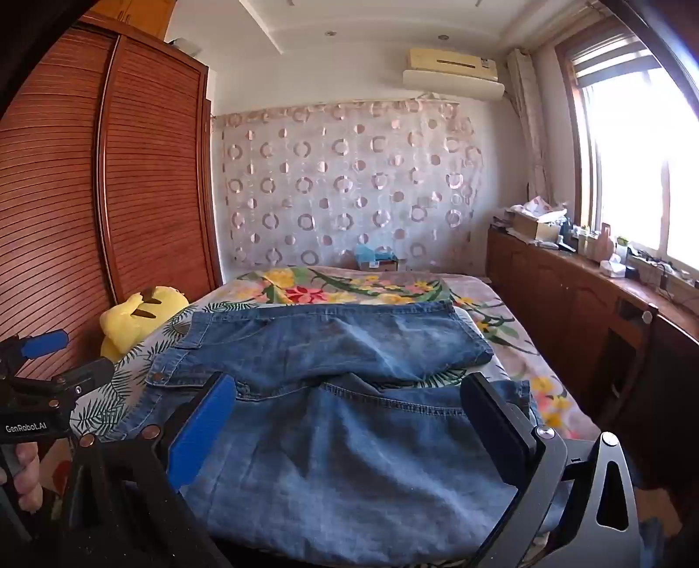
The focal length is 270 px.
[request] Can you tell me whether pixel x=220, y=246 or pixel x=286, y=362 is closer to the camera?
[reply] pixel x=286, y=362
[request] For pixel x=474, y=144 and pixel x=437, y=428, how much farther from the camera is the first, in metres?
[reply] 1.57m
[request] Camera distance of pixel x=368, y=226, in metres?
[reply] 2.18m
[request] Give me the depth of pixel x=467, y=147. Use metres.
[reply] 1.84m
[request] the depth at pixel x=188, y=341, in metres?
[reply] 0.41m
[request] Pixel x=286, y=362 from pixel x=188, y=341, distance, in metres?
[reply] 0.20m
